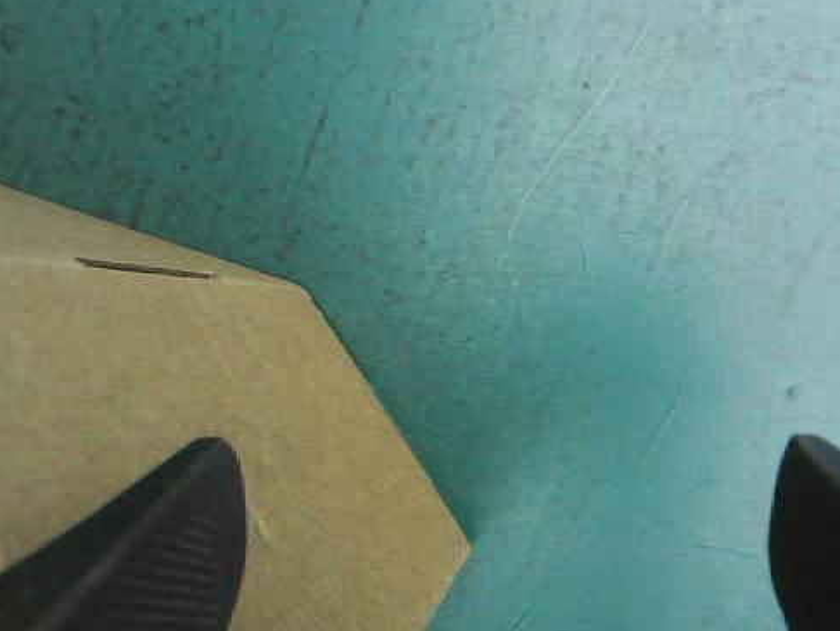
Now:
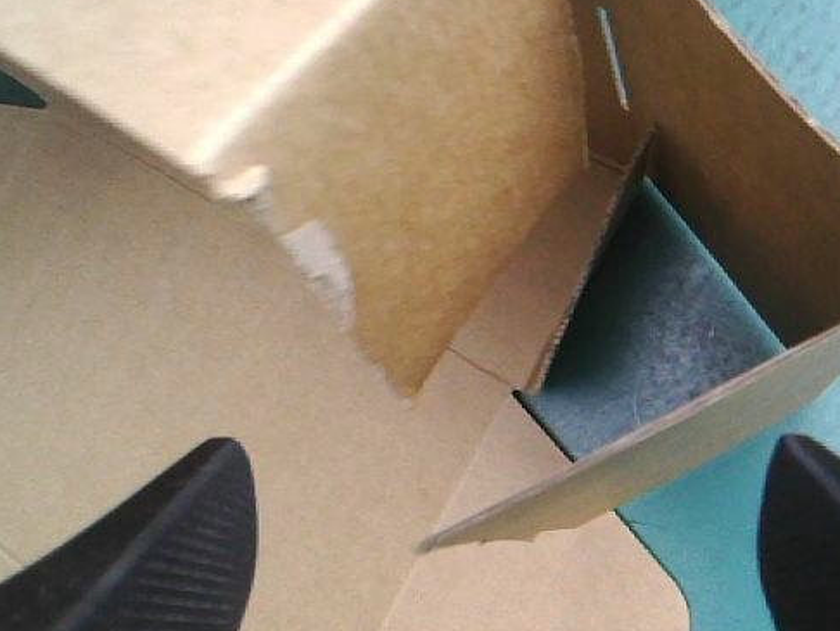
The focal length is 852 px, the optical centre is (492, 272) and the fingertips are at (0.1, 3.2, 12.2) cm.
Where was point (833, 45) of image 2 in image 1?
[465, 103]
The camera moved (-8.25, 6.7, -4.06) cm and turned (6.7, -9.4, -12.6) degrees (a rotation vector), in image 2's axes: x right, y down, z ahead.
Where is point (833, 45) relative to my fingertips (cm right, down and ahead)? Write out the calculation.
Same point in image 1: (465, 103)
Lens distortion: small
Without the rotation = (465, 103) rotated by (-6.7, 9.4, 12.6) degrees = (630, 216)
Parallax in x = 630 - 833 = -203 px
Pixels from centre = 630 - 492 = 138 px
Depth = (focal length * move right - pixels from centre * move ahead) / parallax = (852 * (-8.25) - 138 * (-4.06)) / (-203) = (-7029 - (-560.28)) / (-203) = -6468.72 / (-203) = 31.9 cm
Right of the camera ~ 12.6 cm
Down from the camera ~ -8.4 cm
Offset = (right, down, depth) - fingertips = (12.6, -8.4, 31.9) - (0.1, 3.2, 12.2) = (12.5, -11.6, 19.7) cm
Would the fingertips close on that exact spot? no
